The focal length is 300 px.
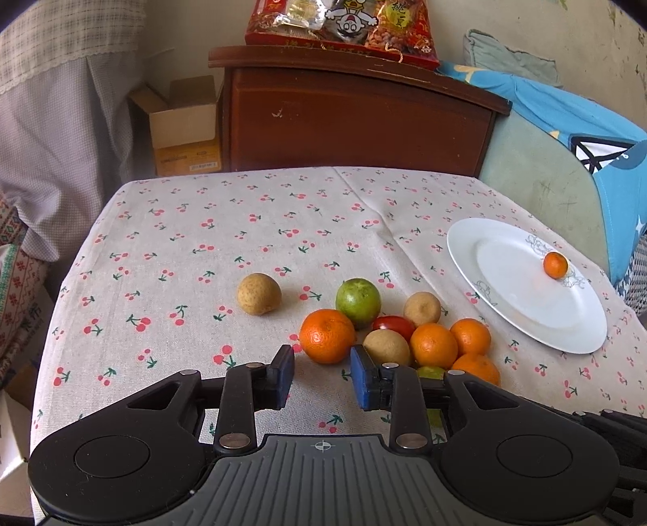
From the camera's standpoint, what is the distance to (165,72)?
0.55 m

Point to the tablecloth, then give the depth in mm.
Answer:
[202,251], 232 mm

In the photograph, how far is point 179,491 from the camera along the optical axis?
1.68 inches

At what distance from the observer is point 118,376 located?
13.8 centimetres

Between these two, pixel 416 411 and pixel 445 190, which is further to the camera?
pixel 445 190

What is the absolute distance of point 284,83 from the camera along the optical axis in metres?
0.33

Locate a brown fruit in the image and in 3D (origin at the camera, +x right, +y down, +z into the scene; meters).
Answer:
(259,293), at (-0.039, 0.008, 0.178)

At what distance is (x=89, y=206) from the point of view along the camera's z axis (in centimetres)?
35.2

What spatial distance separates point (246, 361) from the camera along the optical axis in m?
0.16

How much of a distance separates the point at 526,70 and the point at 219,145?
89.7cm

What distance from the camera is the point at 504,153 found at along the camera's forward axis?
43.4cm

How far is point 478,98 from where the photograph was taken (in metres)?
0.38

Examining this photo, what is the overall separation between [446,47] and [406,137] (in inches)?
21.07

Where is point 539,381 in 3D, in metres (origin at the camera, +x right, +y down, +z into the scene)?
(0.153, 0.072, 0.166)

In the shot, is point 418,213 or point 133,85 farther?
point 133,85

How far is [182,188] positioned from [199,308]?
19.3 centimetres

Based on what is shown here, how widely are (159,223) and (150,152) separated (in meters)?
0.33

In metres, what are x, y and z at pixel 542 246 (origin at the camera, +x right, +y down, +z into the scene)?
(0.270, -0.042, 0.303)

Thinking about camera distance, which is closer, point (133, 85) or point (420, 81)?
point (420, 81)
